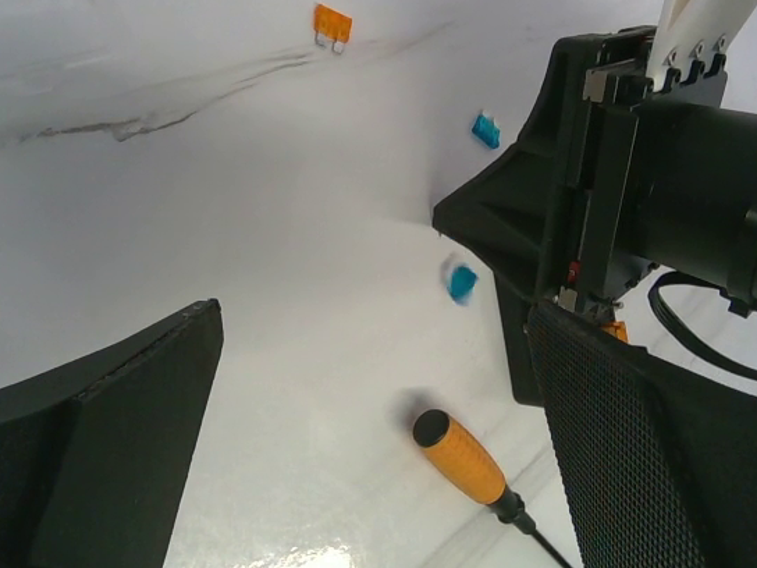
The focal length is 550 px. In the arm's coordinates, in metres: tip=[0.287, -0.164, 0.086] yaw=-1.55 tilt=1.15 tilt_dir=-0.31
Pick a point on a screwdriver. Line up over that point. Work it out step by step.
Screwdriver: at (450, 447)
Where the gripper would land: (235, 314)
Error right in the picture ≈ 0.092 m
Error up in the picture ≈ -0.057 m
Picture right, in the arm's axes = (cos(yaw), sin(yaw)) = (cos(-1.55), sin(-1.55)) = (0.021, -1.000)
Picture up, in the arm's axes = (-sin(yaw), cos(yaw)) = (1.000, 0.021)
Move = error right × picture right + error up × picture up = 0.092 × (0.021, -1.000) + (-0.057) × (1.000, 0.021) = (-0.055, -0.093) m
New position = tip + move = (0.287, -0.164) + (-0.055, -0.093) = (0.232, -0.257) m
Distance to move = √((-0.055)² + (-0.093)²) = 0.108 m
Lined up before moving (within 0.02 m)? 0.108 ≥ 0.02, so no
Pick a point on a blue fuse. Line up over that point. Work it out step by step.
Blue fuse: at (487, 131)
Where the gripper would land: (235, 314)
Error right in the picture ≈ 0.142 m
Error up in the picture ≈ 0.105 m
Picture right, in the arm's axes = (cos(yaw), sin(yaw)) = (cos(-1.55), sin(-1.55)) = (0.021, -1.000)
Picture up, in the arm's axes = (-sin(yaw), cos(yaw)) = (1.000, 0.021)
Move = error right × picture right + error up × picture up = 0.142 × (0.021, -1.000) + 0.105 × (1.000, 0.021) = (0.108, -0.140) m
New position = tip + move = (0.287, -0.164) + (0.108, -0.140) = (0.395, -0.304) m
Distance to move = √(0.108² + (-0.140)²) = 0.177 m
Lined up before moving (within 0.02 m)? 0.177 ≥ 0.02, so no
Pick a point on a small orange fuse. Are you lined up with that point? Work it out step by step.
Small orange fuse: at (333, 27)
Where the gripper would land: (235, 314)
Error right in the picture ≈ 0.040 m
Error up in the picture ≈ 0.134 m
Picture right, in the arm's axes = (cos(yaw), sin(yaw)) = (cos(-1.55), sin(-1.55)) = (0.021, -1.000)
Picture up, in the arm's axes = (-sin(yaw), cos(yaw)) = (1.000, 0.021)
Move = error right × picture right + error up × picture up = 0.040 × (0.021, -1.000) + 0.134 × (1.000, 0.021) = (0.135, -0.037) m
New position = tip + move = (0.287, -0.164) + (0.135, -0.037) = (0.422, -0.201) m
Distance to move = √(0.135² + (-0.037)²) = 0.140 m
Lined up (within 0.02 m)? 0.140 ≥ 0.02, so no
